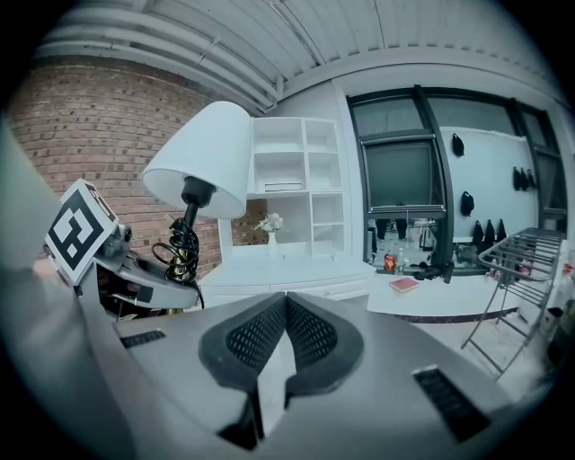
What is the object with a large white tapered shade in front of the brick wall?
A lamp
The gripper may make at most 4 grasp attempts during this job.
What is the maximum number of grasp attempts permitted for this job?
4 attempts
Checking: how far is the spot at x=165, y=278 from my camera right now? Give it in inches. A rough figure will do.
I'd say 5 inches.
Estimate the distance between the camera and the spot at x=269, y=148. Give it in inches. A rough figure will do.
Depth: 46 inches.
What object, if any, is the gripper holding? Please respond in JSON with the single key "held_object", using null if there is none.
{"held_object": null}
Along the viewing direction, how far away is the spot at x=335, y=276? Give it in inches. A rough figure will do.
The camera is 27 inches from the spot at x=335, y=276.
Does the lamp at x=201, y=162 appear closer to the camera than the spot at x=384, y=126 in this picture? Write 1 for yes and 0 for no.
1
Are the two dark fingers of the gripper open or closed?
Closed, with the tips together
